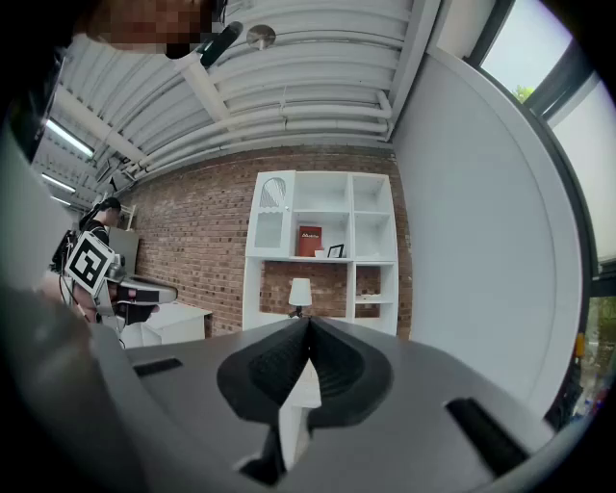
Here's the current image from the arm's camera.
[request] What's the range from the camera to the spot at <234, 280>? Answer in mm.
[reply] around 1232 millimeters
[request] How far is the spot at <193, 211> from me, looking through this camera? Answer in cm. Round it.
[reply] around 141 centimeters
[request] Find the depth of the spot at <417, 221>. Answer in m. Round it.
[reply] around 1.08 meters
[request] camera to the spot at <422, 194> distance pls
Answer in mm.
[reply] around 993 millimeters
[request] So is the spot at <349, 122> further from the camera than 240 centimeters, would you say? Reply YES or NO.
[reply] NO
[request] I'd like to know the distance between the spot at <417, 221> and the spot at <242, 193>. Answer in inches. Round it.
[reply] around 67 inches
